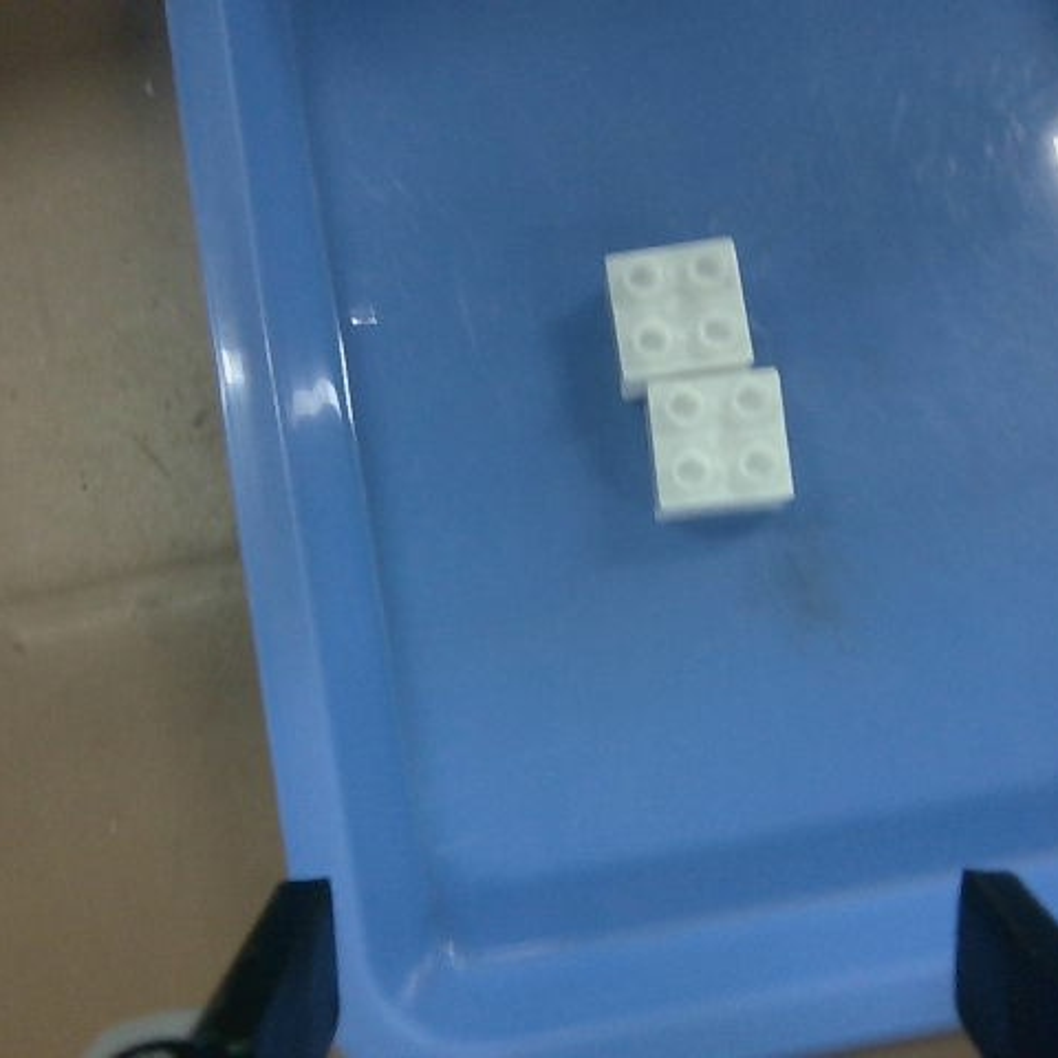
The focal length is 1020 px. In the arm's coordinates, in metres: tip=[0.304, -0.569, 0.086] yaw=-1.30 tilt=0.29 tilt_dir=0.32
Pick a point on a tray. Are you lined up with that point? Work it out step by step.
Tray: pixel (640, 787)
Going straight down, the gripper lands at: (623, 841)
Gap right in the picture ≈ 0.005 m
Gap up in the picture ≈ 0.013 m
Picture right, in the arm's axes = (cos(yaw), sin(yaw)) = (cos(-1.30), sin(-1.30)) = (0.267, -0.964)
Picture up, in the arm's axes = (-sin(yaw), cos(yaw)) = (0.964, 0.267)
Move = gap right * picture right + gap up * picture up = 0.005 * (0.267, -0.964) + 0.013 * (0.964, 0.267) = (0.014, -0.001) m
Target = tip + move = (0.304, -0.569) + (0.014, -0.001) = (0.318, -0.570) m
Length of the move = sqrt(0.014^2 + (-0.001)^2) = 0.014 m
Lined up (within 0.02 m)? 0.014 < 0.02, so yes
